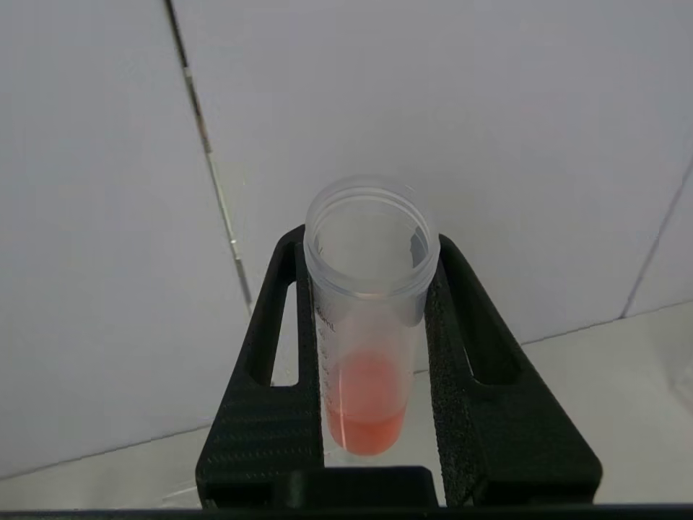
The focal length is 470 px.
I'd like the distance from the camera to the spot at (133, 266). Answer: 33.8 centimeters.
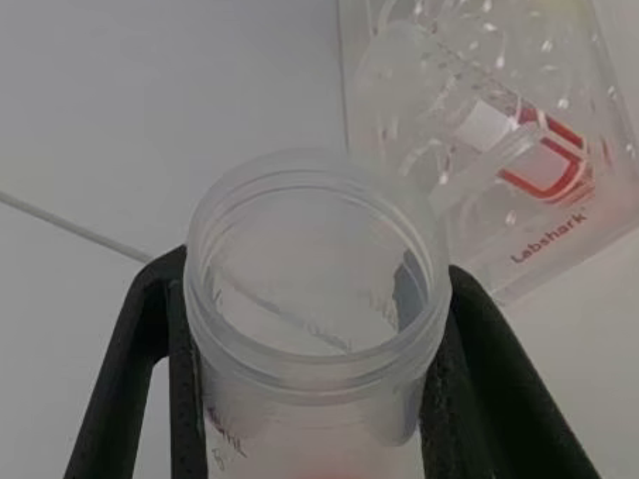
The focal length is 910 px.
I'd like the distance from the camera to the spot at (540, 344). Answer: 39.4 centimeters.
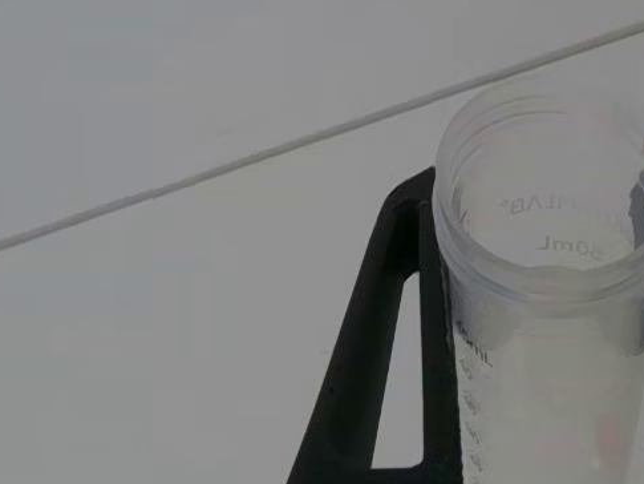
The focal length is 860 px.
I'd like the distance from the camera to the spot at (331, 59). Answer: 41.6 centimeters.
